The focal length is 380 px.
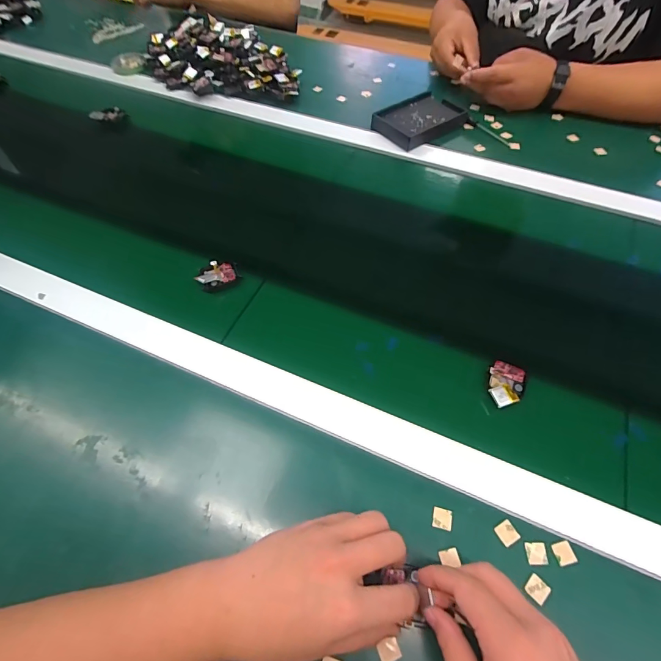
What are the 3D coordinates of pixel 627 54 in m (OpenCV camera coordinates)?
(0.515, -0.478, 0.662)

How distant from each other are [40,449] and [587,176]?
77.7 cm

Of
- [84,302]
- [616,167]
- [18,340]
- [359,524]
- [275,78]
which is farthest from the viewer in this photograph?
[275,78]

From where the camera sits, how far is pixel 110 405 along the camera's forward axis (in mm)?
383

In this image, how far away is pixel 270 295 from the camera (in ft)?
1.456

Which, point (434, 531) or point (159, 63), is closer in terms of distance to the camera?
point (434, 531)

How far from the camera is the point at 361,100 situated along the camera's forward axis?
688 millimetres

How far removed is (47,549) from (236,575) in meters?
0.187

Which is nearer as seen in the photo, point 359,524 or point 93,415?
point 359,524

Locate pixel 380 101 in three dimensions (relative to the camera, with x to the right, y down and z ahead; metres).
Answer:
(0.091, -0.414, 0.690)

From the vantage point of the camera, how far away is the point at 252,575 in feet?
0.830

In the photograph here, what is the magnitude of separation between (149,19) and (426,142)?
28.58 inches

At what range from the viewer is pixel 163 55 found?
715 mm

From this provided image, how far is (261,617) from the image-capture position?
238 mm

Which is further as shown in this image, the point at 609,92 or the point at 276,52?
the point at 276,52

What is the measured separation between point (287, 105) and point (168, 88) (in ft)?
0.739

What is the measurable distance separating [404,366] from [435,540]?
0.552 feet

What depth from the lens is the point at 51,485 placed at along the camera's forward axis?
0.344 metres

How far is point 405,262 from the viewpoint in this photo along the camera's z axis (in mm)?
952

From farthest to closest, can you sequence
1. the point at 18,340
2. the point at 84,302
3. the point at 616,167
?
the point at 616,167
the point at 84,302
the point at 18,340

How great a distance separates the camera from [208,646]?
0.238 metres

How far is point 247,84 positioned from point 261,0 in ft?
1.265

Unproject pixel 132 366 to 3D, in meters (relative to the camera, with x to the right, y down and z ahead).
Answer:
(-0.214, 0.039, 0.412)
